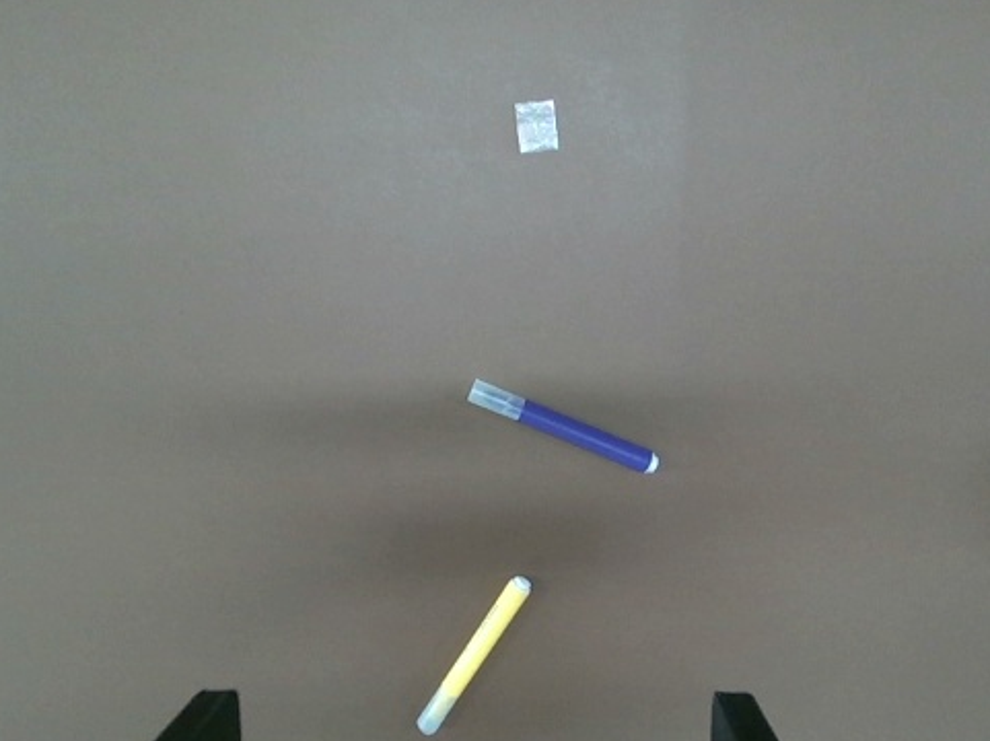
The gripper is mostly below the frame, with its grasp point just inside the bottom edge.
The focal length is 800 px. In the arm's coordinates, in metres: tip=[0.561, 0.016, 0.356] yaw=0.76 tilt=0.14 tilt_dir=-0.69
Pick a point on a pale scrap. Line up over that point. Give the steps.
Pale scrap: at (536, 126)
Spot straight below the gripper: (501, 376)
Error right in the picture ≈ 0.026 m
Error up in the picture ≈ 0.156 m
Picture right, in the arm's axes = (cos(yaw), sin(yaw)) = (cos(0.76), sin(0.76)) = (0.725, 0.689)
Picture up, in the arm's axes = (-sin(yaw), cos(yaw)) = (-0.689, 0.725)
Move = error right × picture right + error up × picture up = 0.026 × (0.725, 0.689) + 0.156 × (-0.689, 0.725) = (-0.089, 0.131) m
New position = tip + move = (0.561, 0.016) + (-0.089, 0.131) = (0.472, 0.147) m
Length of the move = √((-0.089)² + 0.131²) = 0.158 m
Lined up before the move (within 0.02 m)? 0.158 ≥ 0.02, so no
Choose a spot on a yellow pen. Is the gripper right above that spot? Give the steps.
Yellow pen: at (474, 653)
Spot straight below the gripper: (501, 376)
Error right in the picture ≈ -0.024 m
Error up in the picture ≈ -0.191 m
Picture right, in the arm's axes = (cos(yaw), sin(yaw)) = (cos(0.76), sin(0.76)) = (0.725, 0.689)
Picture up, in the arm's axes = (-sin(yaw), cos(yaw)) = (-0.689, 0.725)
Move = error right × picture right + error up × picture up = -0.024 × (0.725, 0.689) + (-0.191) × (-0.689, 0.725) = (0.114, -0.155) m
New position = tip + move = (0.561, 0.016) + (0.114, -0.155) = (0.675, -0.139) m
Length of the move = √(0.114² + (-0.155)²) = 0.192 m
Lined up (within 0.02 m)? 0.192 ≥ 0.02, so no
